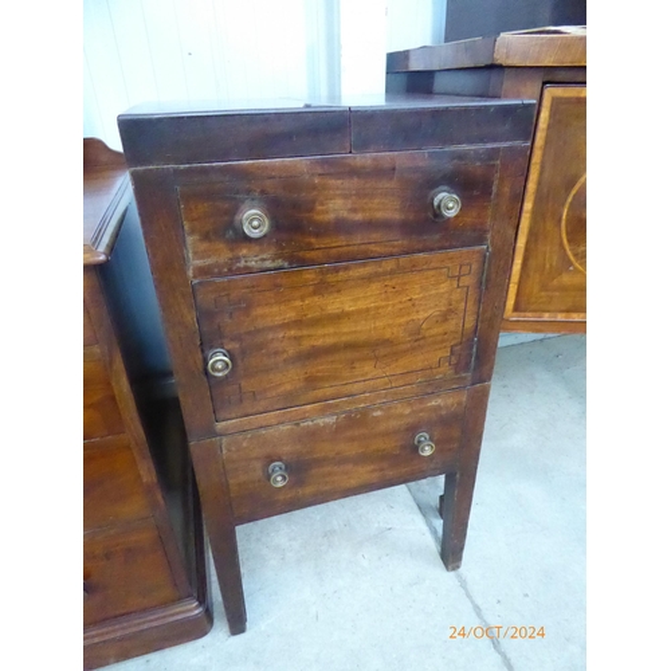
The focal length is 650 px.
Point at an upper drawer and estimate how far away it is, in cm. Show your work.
Pixel: (332, 210)
Edges: (184, 223), (493, 188)
Size in the image = √((493 - 184)² + (223 - 188)²) = 311 px
Actual size ≈ 39.1 cm
Distance from the camera = focal length · actual size / size in the image = 650 · 39.1 / 311 = 81.7 cm
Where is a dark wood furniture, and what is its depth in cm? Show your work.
Pixel: (329, 297)
Edges: (240, 631), (349, 104)
Size in the image = √((349 - 240)² + (631 - 104)²) = 538 px
Actual size ≈ 72.1 cm
Distance from the camera = focal length · actual size / size in the image = 650 · 72.1 / 538 = 87.1 cm
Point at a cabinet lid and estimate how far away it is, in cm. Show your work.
Pixel: (316, 126)
Edges: (122, 138), (533, 114)
Size in the image = √((533 - 122)² + (138 - 114)²) = 412 px
Actual size ≈ 48.8 cm
Distance from the camera = focal length · actual size / size in the image = 650 · 48.8 / 412 = 77.0 cm
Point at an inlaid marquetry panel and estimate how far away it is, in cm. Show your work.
Pixel: (340, 328)
Edges: (203, 354), (477, 303)
Size in the image = √((477 - 203)² + (354 - 303)²) = 279 px
Actual size ≈ 39.0 cm
Distance from the camera = focal length · actual size / size in the image = 650 · 39.0 / 279 = 90.9 cm
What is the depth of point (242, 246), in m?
0.809
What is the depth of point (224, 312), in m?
0.844
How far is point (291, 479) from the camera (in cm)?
101.6
